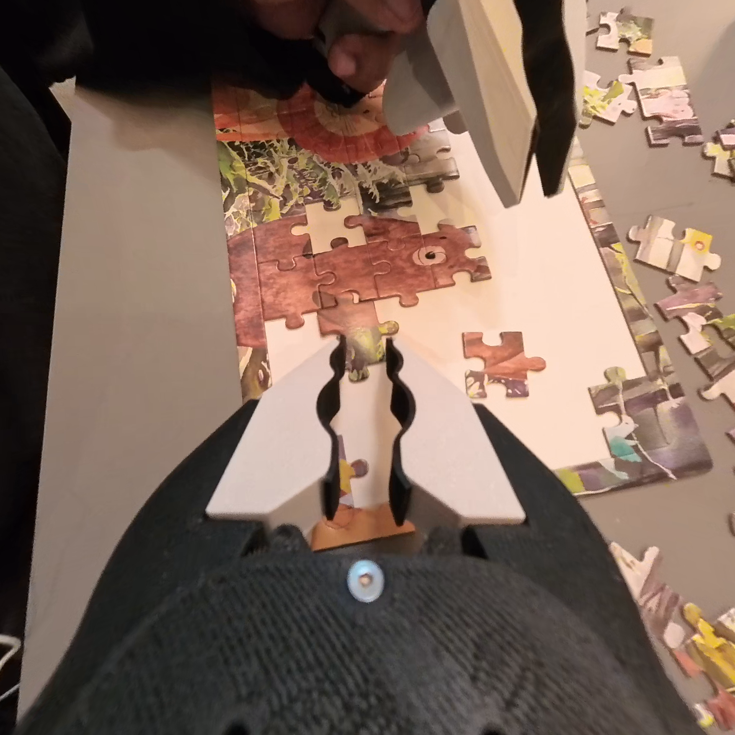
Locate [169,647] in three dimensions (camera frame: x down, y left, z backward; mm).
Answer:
(39, 27, -43)

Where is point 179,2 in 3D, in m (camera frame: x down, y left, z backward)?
(-0.190, 0.098, -0.161)

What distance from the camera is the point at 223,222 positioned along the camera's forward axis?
18.1 centimetres

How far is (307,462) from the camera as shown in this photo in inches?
2.93

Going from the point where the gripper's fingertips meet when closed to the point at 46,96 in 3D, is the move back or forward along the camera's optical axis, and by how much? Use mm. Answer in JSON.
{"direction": "forward", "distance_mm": 56}

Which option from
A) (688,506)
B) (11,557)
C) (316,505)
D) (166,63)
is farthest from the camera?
(166,63)

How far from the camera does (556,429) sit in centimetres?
15.1

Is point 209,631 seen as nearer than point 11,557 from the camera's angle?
Yes

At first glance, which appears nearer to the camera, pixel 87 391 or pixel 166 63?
pixel 87 391

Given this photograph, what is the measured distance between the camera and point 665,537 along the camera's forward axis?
13.9 cm

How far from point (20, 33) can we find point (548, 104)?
0.316 meters

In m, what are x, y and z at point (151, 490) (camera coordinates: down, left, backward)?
(0.060, 0.104, -0.149)

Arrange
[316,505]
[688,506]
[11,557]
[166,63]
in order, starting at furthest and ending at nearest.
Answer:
1. [166,63]
2. [11,557]
3. [688,506]
4. [316,505]

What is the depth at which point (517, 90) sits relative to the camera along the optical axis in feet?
0.324

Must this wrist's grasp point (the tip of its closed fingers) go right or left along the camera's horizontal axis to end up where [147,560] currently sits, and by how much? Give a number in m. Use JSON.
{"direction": "left", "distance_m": 0.040}

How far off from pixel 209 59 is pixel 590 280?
0.264 m

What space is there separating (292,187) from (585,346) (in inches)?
7.41

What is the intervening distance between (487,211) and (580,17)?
0.077 metres

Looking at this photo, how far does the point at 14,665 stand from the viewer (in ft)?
0.484

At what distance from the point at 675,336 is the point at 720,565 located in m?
0.107

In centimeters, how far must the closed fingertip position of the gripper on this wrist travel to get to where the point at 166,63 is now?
22.1

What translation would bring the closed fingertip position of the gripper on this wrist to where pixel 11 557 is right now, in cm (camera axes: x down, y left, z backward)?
(11.8, 19.5, -1.6)

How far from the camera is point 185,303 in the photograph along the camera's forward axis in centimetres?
17.0

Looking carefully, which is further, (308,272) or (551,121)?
(308,272)

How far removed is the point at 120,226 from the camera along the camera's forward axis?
18.2 cm

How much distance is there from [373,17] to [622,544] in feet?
0.788

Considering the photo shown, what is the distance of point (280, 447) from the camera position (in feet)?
0.256
